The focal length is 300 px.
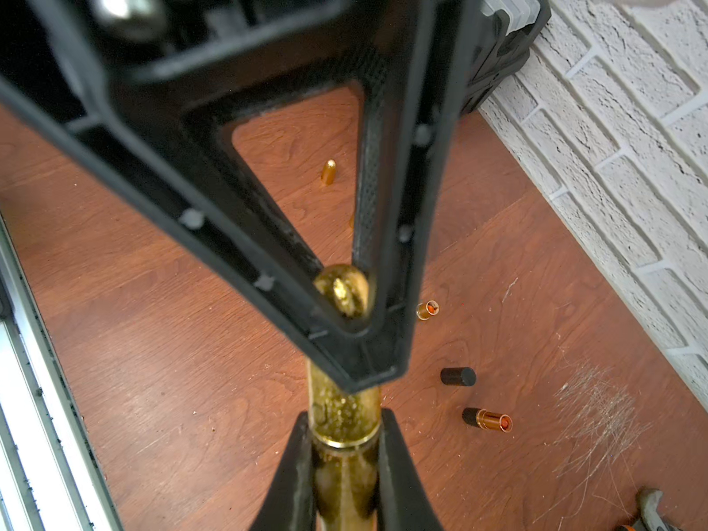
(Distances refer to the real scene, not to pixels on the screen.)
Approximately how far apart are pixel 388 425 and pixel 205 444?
1.028 ft

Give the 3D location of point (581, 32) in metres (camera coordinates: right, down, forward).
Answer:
(0.328, -0.313, 0.426)

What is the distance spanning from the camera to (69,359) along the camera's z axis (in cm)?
30.1

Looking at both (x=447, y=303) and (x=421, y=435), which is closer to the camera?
(x=421, y=435)

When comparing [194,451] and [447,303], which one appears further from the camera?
[447,303]

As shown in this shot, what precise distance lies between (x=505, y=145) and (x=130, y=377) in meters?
0.673

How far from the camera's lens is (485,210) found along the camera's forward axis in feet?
1.615

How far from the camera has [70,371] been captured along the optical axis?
298 mm

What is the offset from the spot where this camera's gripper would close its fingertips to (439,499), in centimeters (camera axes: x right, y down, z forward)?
(9.9, 20.4, 25.4)

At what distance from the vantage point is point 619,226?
1.611 ft

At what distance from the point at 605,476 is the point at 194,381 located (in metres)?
0.535

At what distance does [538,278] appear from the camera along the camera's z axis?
476mm

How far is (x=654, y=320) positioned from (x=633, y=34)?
0.415 m

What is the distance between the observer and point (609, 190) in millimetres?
481

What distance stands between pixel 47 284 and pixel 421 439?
44.6 cm

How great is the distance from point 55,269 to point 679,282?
32.90 inches

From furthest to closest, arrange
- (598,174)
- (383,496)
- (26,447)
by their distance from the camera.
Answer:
(598,174) → (26,447) → (383,496)

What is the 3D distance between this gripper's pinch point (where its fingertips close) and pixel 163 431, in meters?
0.303

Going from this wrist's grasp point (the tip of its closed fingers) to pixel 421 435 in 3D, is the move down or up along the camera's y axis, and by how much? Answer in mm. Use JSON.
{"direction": "down", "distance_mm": 143}

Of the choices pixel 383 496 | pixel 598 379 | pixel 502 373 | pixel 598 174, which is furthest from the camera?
pixel 598 174

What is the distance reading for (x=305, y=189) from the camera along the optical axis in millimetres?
422

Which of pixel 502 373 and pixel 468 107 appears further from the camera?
pixel 468 107

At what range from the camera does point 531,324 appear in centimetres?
44.8

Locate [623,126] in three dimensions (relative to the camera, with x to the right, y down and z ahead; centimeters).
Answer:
(39.3, -18.9, 43.4)

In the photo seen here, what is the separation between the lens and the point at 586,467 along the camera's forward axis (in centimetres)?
40.2

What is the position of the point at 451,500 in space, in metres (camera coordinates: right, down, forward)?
(0.114, 0.257, 0.352)

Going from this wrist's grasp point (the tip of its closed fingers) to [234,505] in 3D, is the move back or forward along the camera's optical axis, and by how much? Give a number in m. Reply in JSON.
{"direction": "forward", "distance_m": 0.205}
